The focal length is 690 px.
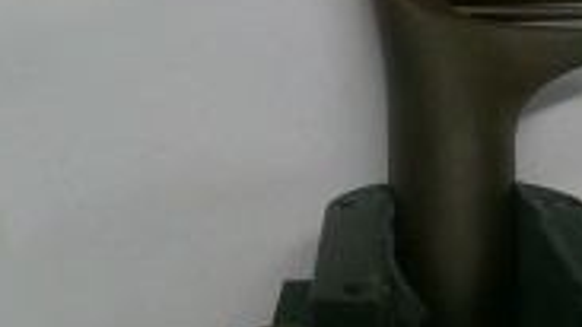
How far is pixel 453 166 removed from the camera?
8.7 centimetres

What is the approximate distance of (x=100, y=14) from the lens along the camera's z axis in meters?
0.12

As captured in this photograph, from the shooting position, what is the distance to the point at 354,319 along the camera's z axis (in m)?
0.07

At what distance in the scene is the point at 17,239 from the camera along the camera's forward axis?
0.381 ft

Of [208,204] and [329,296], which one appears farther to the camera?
[208,204]

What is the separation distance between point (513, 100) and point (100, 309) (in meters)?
0.07

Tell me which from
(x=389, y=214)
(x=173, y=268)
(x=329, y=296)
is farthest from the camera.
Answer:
(x=173, y=268)

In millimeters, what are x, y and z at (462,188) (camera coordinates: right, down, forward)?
(22, 3, 87)

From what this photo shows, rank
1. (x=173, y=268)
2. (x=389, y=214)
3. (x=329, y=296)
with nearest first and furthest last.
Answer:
(x=329, y=296) → (x=389, y=214) → (x=173, y=268)

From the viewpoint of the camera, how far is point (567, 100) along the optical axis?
113 mm

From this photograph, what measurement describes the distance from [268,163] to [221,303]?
0.02 m

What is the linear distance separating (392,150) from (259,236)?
30mm

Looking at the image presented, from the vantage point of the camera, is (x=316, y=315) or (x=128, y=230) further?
(x=128, y=230)

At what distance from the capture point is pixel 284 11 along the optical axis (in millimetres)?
119

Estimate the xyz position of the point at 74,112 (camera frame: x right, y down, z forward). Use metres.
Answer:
(-0.035, -0.008, 0.119)

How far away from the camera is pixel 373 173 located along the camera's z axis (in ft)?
0.37

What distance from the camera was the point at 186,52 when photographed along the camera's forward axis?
4.70 inches

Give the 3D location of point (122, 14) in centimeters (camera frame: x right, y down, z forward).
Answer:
(-2.7, -2.4, 12.1)

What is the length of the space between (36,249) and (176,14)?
44 millimetres

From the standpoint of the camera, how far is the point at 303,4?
0.12m

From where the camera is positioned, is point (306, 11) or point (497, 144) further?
point (306, 11)
